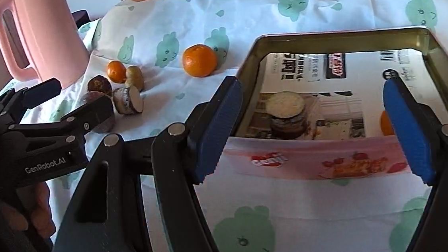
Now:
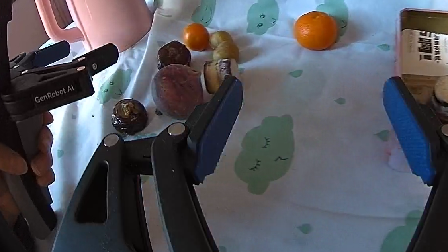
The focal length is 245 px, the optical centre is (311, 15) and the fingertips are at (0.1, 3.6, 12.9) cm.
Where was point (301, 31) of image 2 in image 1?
[186, 62]
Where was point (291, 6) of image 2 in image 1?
[188, 41]
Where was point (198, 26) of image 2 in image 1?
[116, 63]
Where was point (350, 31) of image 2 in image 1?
[229, 59]
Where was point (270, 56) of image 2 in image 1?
[167, 84]
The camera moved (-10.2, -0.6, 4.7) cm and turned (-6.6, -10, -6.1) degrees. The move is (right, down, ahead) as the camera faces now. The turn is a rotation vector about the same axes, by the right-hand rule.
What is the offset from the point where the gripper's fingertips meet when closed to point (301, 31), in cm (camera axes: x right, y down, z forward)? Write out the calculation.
Same point in image 1: (186, 62)
Lens distortion: too large to triangulate
Depth: about 26.1 cm
Right of the camera = (x - centre x) * depth / focal length = (301 - 311) * 26.1 / 245 = -1.1 cm
Down from the camera = (y - centre y) * depth / focal length = (31 - 15) * 26.1 / 245 = 1.7 cm
Offset = (right, down, depth) - fingertips = (-1.1, 1.7, 26.1) - (0.1, 3.6, 12.9) = (-1.2, -1.9, 13.2) cm
If I closed now, would that point be between the fingertips? no
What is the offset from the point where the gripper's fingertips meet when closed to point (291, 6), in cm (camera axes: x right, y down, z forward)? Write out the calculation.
Same point in image 1: (188, 41)
Lens distortion: too large to triangulate
Depth: about 32.5 cm
Right of the camera = (x - centre x) * depth / focal length = (291 - 311) * 32.5 / 245 = -2.7 cm
Down from the camera = (y - centre y) * depth / focal length = (6 - 15) * 32.5 / 245 = -1.2 cm
Offset = (right, down, depth) - fingertips = (-2.7, -1.2, 32.5) - (0.1, 3.6, 12.9) = (-2.8, -4.8, 19.6) cm
If I closed now, would that point be between the fingertips? no
